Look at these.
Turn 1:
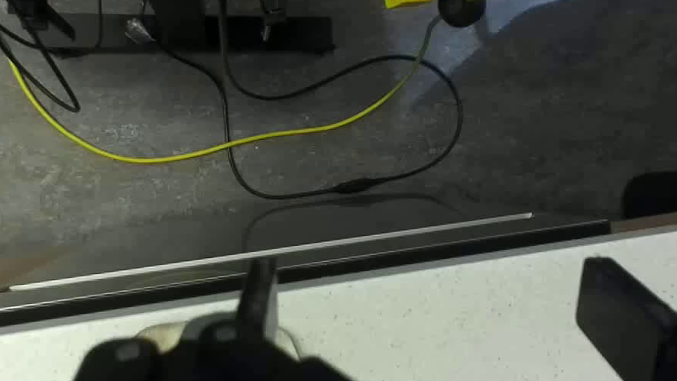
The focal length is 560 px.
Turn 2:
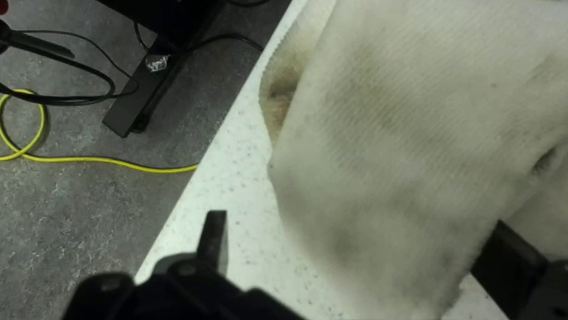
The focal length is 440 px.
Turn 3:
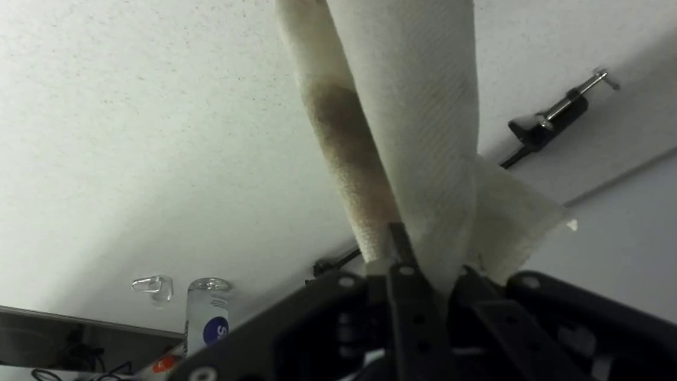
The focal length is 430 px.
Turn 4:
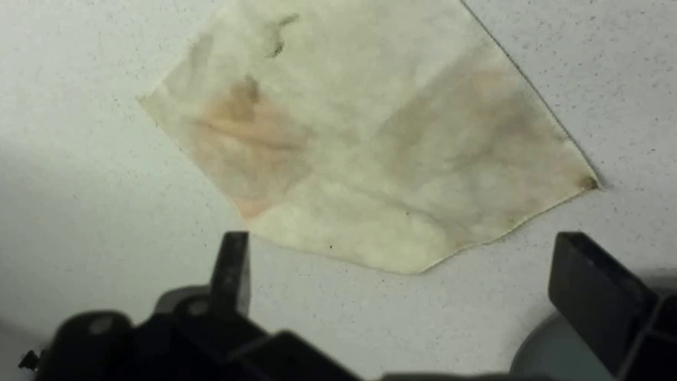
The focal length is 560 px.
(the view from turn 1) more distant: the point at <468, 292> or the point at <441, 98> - the point at <441, 98>
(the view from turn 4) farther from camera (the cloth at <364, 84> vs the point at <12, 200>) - the point at <12, 200>
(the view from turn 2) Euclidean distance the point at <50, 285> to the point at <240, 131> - 1164 mm
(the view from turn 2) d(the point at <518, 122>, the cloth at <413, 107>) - 31 mm
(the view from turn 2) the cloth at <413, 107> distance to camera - 145 mm
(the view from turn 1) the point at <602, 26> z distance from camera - 1422 mm
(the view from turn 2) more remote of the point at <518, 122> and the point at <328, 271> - the point at <328, 271>
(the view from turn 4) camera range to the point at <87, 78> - 534 mm
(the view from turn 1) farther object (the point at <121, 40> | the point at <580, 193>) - the point at <580, 193>
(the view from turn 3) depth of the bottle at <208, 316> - 724 mm
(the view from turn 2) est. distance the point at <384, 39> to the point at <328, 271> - 89 mm
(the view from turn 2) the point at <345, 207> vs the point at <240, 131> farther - the point at <240, 131>
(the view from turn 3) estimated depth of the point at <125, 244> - 654 mm
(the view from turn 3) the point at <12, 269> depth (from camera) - 659 mm
